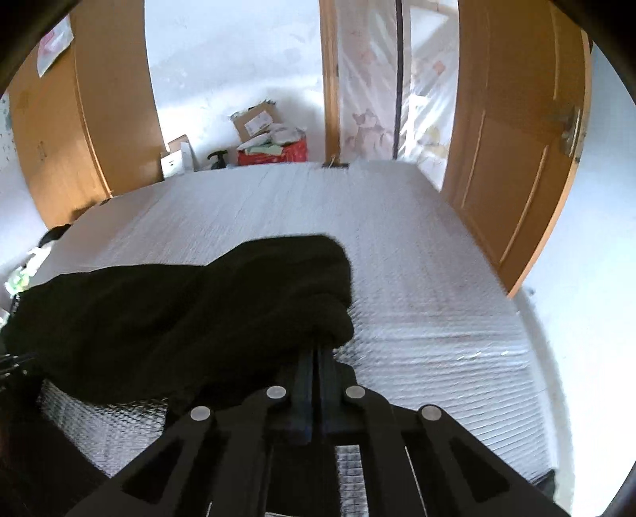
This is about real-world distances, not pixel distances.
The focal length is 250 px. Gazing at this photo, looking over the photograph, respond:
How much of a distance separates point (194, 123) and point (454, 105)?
158.9cm

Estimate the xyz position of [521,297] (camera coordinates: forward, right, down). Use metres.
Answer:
(0.899, 1.041, 0.096)

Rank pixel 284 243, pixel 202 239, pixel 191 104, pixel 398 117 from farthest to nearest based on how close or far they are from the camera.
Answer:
1. pixel 398 117
2. pixel 191 104
3. pixel 202 239
4. pixel 284 243

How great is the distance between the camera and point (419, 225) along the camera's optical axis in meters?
0.27

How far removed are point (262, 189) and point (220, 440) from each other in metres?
0.35

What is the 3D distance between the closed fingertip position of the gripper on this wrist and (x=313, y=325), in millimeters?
13

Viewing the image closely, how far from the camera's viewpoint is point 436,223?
271 mm

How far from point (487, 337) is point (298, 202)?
272mm

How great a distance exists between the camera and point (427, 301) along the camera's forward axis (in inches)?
7.53

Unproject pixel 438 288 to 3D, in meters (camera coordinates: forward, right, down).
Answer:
(0.201, 0.111, 0.009)

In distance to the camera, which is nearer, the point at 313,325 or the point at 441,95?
the point at 313,325

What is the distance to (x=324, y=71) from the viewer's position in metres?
0.84

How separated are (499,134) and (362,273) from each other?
1141 millimetres

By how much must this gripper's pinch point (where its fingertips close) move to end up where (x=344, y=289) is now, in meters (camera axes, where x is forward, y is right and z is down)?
(0.047, 0.020, -0.028)

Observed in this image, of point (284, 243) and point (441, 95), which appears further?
point (441, 95)

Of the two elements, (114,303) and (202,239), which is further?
(202,239)

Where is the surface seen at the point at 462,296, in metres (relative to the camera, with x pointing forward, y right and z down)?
(0.192, 0.134, 0.016)

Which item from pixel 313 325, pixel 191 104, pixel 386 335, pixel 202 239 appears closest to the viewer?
pixel 313 325

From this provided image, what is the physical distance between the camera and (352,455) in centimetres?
11.6

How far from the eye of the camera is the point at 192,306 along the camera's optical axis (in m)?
0.18

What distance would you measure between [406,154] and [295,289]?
1.63m

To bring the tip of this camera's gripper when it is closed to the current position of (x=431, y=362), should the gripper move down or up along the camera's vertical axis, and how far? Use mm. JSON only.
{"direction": "down", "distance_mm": 24}

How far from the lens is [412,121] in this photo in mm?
1236

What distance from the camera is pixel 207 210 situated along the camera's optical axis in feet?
1.05

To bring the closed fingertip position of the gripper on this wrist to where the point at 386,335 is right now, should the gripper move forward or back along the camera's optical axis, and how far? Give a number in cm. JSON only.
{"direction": "forward", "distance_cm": 4.4}

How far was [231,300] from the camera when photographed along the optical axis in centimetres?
18.2
